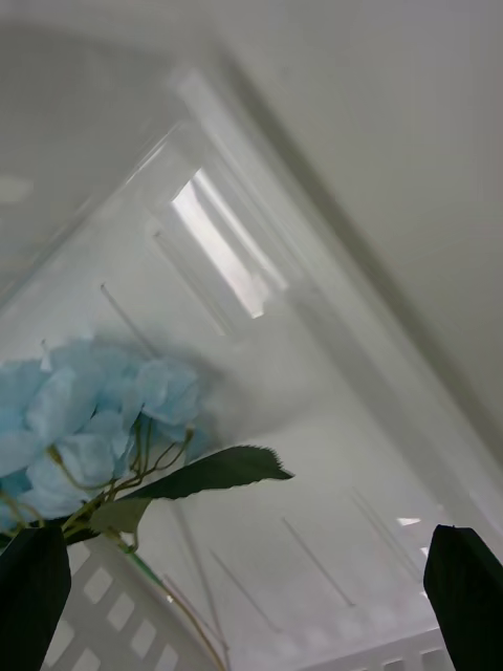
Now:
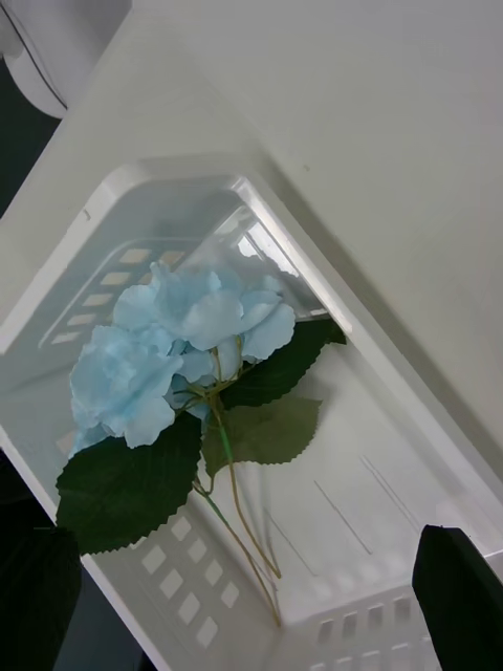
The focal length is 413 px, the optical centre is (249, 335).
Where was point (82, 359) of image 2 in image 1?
out of view
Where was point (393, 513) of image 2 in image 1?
[385, 557]
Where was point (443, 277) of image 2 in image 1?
[475, 248]
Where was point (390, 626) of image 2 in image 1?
out of view
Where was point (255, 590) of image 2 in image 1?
[199, 650]
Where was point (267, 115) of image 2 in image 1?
out of view
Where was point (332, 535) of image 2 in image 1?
[303, 584]
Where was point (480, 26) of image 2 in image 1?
out of view
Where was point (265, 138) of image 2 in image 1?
[227, 26]
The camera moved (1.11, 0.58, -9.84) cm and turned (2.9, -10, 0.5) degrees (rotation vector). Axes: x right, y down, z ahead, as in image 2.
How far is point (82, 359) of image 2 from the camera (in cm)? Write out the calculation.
In image 1: out of view, so can't triangulate
Depth ≈ 24.9 cm
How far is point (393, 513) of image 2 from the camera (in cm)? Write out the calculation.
In image 1: (385, 557)
Lens distortion: small
With the camera's turn undone = (385, 557) rotated by (-2.9, 10, -0.5) degrees = (479, 602)
Disparity in y = 602 - 513 = 89 px
Pixels from centre = 602 - 335 = 267 px
Depth = (focal length * move down - pixels from centre * move ahead) / disparity = (413 * 0.58 - 267 * (-9.84)) / 89 = (239.54 - (-2627.28)) / 89 = 2866.82 / 89 = 32.2 cm
